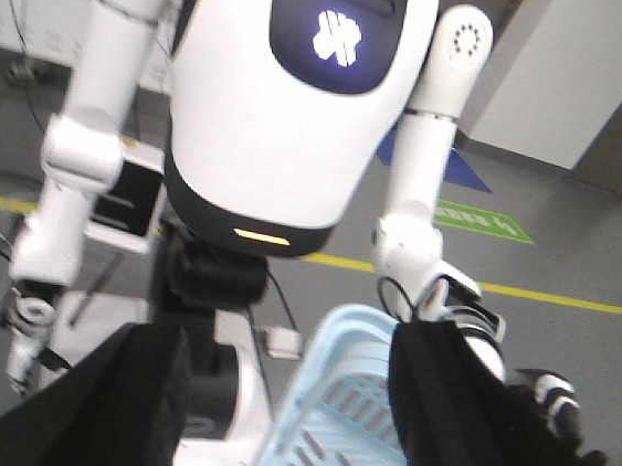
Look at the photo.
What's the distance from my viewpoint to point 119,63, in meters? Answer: 0.642 meters.
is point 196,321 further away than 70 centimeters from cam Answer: Yes.
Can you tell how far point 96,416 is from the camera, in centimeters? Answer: 9.2 centimeters.
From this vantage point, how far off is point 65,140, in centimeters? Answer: 66.3 centimeters.
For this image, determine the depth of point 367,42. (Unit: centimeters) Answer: 63.7 centimeters.
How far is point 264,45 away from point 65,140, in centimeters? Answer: 27.4 centimeters.
